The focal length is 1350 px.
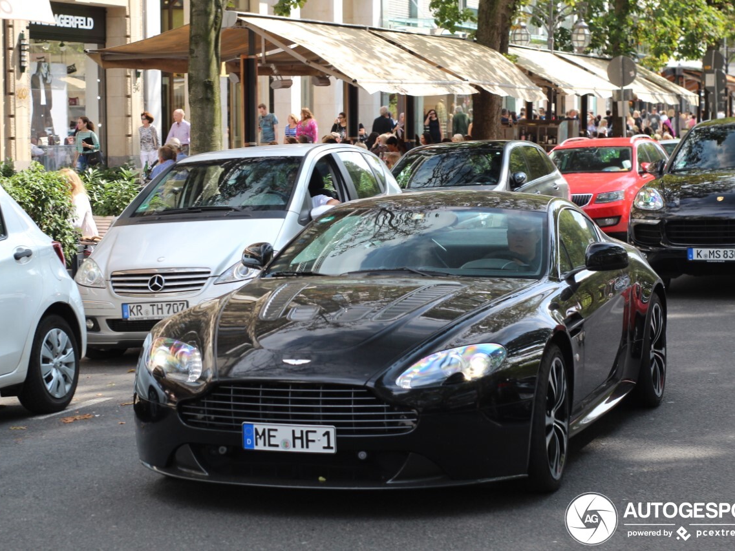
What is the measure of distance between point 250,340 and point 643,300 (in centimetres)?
296

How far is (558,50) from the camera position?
1699 inches

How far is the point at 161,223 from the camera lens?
430 inches

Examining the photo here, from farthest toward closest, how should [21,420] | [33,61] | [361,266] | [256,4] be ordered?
[256,4], [33,61], [21,420], [361,266]

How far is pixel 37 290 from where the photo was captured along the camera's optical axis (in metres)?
8.13

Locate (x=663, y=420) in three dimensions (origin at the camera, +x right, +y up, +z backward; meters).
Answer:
(1.67, -0.82, -7.63)

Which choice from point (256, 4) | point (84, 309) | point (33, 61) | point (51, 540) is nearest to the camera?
point (51, 540)

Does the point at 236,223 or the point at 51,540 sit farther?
the point at 236,223

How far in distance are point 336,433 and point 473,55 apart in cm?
1841

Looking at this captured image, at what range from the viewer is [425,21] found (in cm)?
4446

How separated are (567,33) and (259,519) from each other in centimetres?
3757

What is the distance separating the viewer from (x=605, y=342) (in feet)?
23.0

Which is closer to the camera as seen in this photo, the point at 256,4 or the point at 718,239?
the point at 718,239

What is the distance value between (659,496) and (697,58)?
122 ft

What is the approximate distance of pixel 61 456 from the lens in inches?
273

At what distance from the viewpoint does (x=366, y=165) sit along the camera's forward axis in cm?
1277

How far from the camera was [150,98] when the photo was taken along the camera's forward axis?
3000 cm

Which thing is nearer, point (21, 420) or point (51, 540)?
point (51, 540)

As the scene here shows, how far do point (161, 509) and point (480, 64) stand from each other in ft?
58.6

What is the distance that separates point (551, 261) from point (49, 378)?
11.0ft

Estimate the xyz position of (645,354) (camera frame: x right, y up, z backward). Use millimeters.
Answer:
(1594, -452, -7779)

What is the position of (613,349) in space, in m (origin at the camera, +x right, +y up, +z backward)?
(1.30, -0.39, -7.20)

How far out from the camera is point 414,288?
630cm
